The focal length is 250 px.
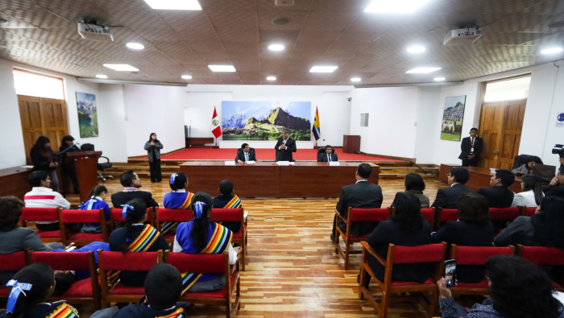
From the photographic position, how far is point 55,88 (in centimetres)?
680

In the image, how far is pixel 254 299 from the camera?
256cm

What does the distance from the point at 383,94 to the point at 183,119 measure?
9405 mm

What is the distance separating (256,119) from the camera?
42.3 ft

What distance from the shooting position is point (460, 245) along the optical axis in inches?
82.0

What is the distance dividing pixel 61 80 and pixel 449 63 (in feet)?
32.9

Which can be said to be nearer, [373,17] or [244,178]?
[373,17]

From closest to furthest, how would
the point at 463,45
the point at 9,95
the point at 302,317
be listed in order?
the point at 302,317
the point at 463,45
the point at 9,95

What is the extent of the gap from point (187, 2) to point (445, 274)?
3.50 meters

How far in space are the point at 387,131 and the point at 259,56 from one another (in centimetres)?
713

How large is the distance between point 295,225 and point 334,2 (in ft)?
11.2

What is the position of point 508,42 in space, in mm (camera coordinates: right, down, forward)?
(3725, -1926, 4090)

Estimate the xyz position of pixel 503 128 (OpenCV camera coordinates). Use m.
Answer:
(6.13, -0.85, 6.86)

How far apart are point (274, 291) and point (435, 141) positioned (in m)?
9.08

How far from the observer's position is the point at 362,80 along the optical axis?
7977 mm

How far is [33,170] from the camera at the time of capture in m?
5.24

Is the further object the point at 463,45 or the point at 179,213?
the point at 463,45

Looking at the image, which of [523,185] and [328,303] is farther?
[523,185]

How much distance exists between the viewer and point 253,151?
21.6 ft

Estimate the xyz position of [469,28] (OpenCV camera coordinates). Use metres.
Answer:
(2.56, -1.78, 3.39)

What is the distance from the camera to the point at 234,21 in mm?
3281

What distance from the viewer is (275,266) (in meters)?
3.16

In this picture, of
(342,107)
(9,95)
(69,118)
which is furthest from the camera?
(342,107)
